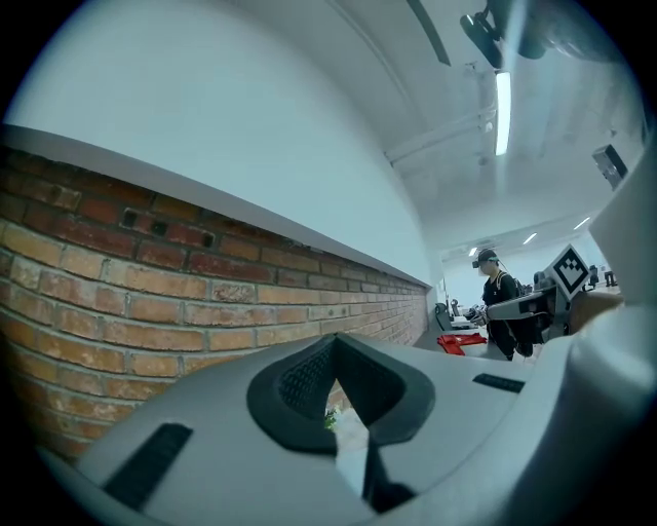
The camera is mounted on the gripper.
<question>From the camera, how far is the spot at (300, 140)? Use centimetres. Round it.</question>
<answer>about 43 centimetres</answer>
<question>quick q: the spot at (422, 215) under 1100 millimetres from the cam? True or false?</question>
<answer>false</answer>
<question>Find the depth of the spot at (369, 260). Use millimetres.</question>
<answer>about 713 millimetres</answer>
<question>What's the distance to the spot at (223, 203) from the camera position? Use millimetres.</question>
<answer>about 273 millimetres</answer>
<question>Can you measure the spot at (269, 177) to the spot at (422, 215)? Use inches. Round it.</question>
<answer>about 129 inches</answer>
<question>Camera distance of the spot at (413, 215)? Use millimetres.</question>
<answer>about 2030 millimetres</answer>
